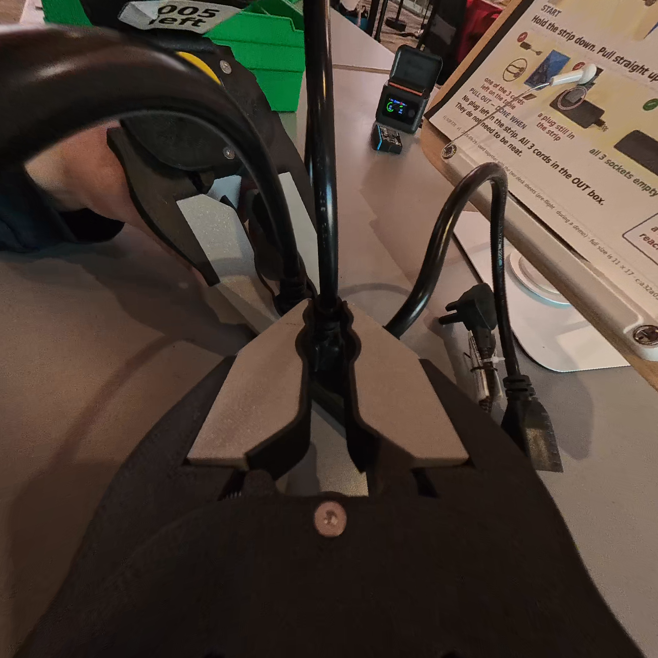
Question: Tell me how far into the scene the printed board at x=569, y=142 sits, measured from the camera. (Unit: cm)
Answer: 19.4 cm

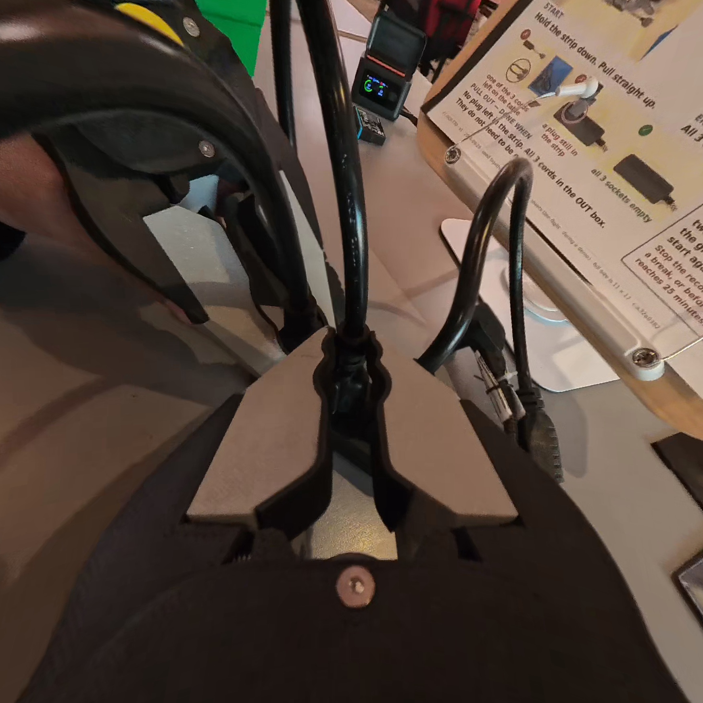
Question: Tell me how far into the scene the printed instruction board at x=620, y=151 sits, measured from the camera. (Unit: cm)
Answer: 21.4 cm

